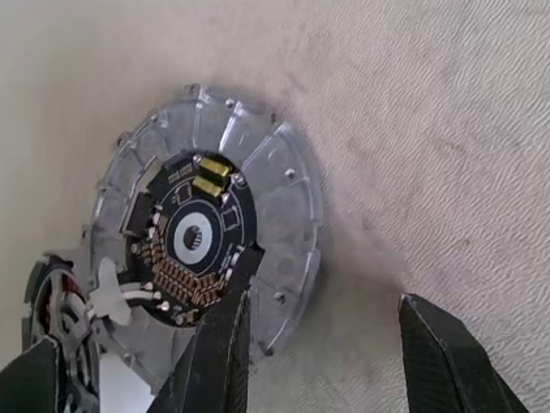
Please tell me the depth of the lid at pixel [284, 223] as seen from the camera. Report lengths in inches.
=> I'd say 5.1 inches.
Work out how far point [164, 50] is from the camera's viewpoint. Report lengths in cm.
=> Point [164, 50] sits about 18.6 centimeters away.
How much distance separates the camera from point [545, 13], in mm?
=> The depth is 99 millimeters.
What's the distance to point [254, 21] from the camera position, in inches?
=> That's 6.0 inches.
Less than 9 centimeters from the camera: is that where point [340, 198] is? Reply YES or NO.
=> NO
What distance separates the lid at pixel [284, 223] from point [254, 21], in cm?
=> They're about 6.4 centimeters apart.
